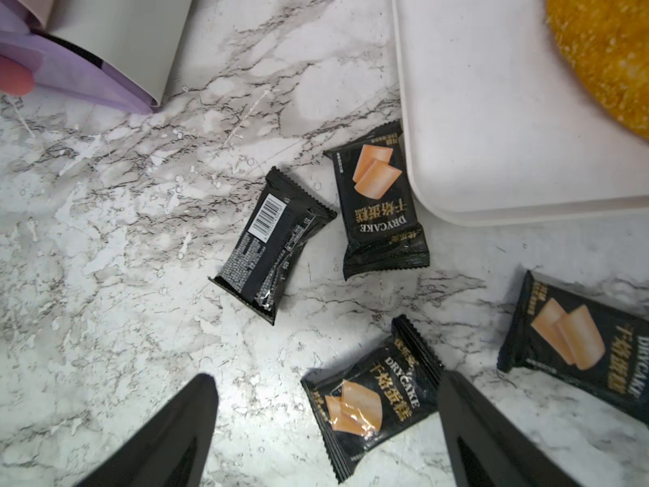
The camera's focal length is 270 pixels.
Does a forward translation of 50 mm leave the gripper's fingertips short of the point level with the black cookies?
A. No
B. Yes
B
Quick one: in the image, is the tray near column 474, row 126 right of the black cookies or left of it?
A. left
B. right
B
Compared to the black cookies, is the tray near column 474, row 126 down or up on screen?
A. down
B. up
B
